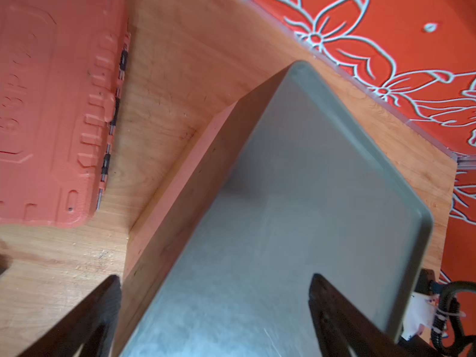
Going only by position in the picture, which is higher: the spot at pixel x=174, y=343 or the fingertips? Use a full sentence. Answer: In the picture, the fingertips appear higher than the spot at pixel x=174, y=343.
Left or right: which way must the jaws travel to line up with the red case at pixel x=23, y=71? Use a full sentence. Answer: To center on the red case at pixel x=23, y=71, the arm must translate left.
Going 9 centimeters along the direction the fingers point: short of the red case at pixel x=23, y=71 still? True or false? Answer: True.
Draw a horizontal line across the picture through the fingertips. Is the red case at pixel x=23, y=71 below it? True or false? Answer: False.
